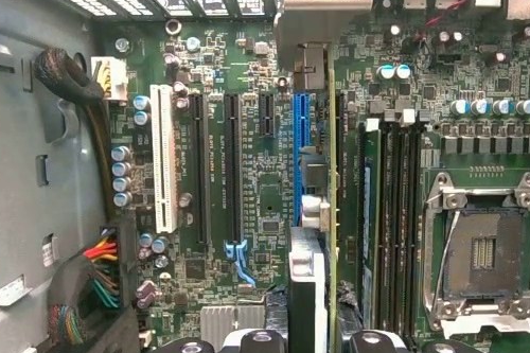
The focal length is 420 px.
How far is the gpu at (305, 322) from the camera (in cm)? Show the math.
Actual size: about 1.2 cm
Edges: (288, 322), (327, 322)
Apparent size = 327 - 288 = 39 px
Distance = focal length * actual size / apparent size = 420 * 1.2 / 39 = 12.9 cm
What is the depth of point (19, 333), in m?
0.174
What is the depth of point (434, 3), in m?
0.236
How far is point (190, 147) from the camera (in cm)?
25.2
